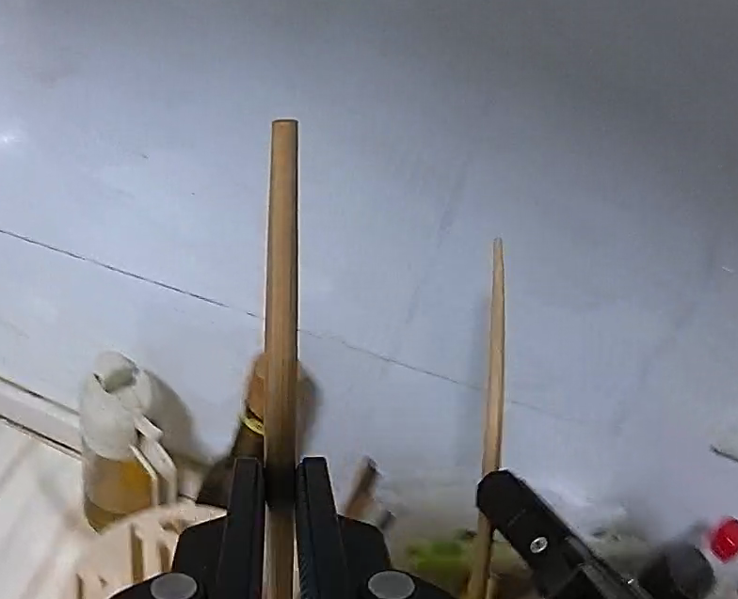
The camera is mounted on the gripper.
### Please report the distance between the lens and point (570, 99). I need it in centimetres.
Around 26.9 cm.

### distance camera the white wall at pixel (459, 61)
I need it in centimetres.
Approximately 27.0 cm.

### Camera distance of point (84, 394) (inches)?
Close to 14.3 in.

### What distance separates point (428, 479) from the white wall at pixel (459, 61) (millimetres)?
They're about 307 mm apart.

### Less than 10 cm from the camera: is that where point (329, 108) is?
No

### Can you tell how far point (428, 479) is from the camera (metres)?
Looks like 0.437 m.

